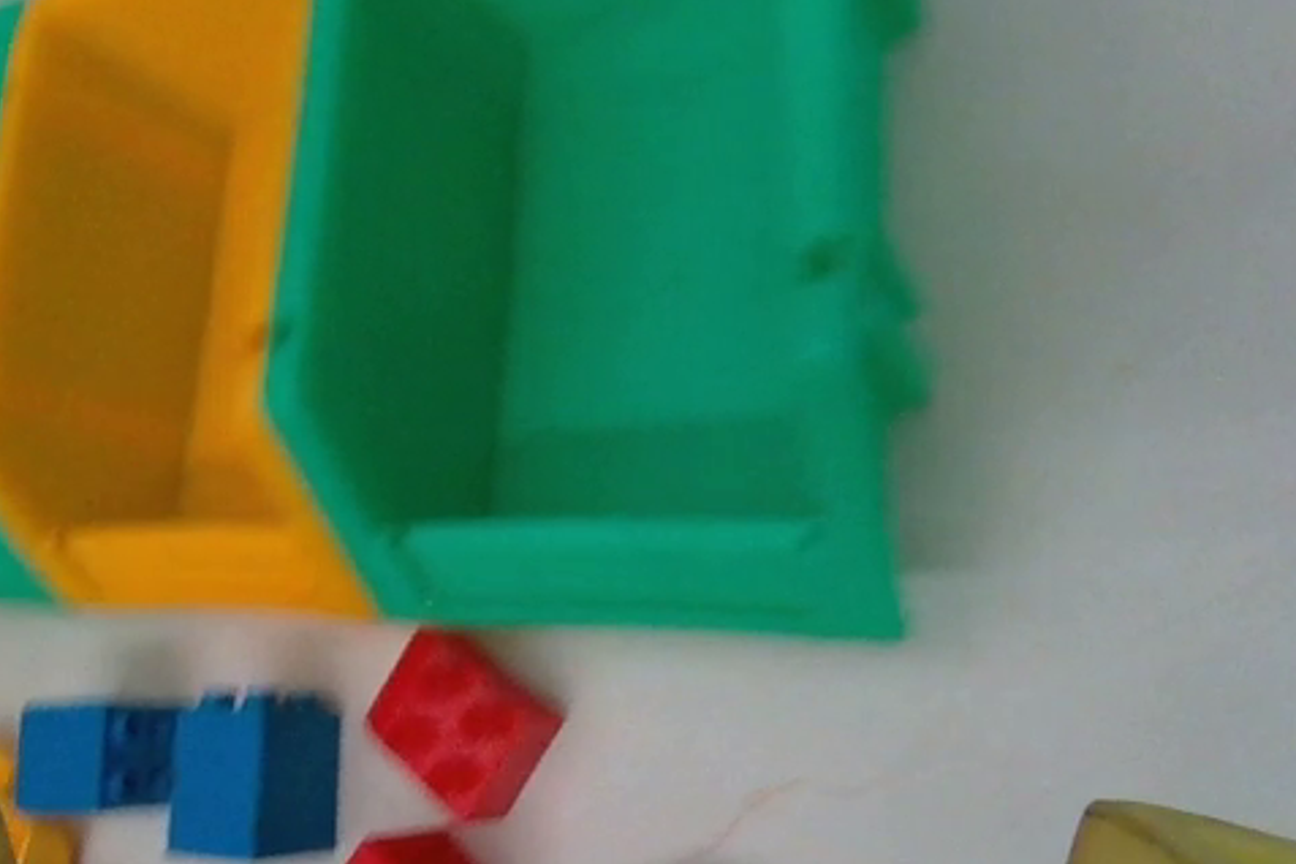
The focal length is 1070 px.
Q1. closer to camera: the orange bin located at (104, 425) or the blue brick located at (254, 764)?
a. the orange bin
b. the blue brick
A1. b

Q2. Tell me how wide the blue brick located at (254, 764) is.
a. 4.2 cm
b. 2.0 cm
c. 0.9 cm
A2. a

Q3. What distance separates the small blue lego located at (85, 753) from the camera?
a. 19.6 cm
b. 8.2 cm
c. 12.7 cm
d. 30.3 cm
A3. d

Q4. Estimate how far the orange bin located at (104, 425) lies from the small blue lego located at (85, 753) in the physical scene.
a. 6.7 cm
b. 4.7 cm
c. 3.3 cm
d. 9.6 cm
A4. d

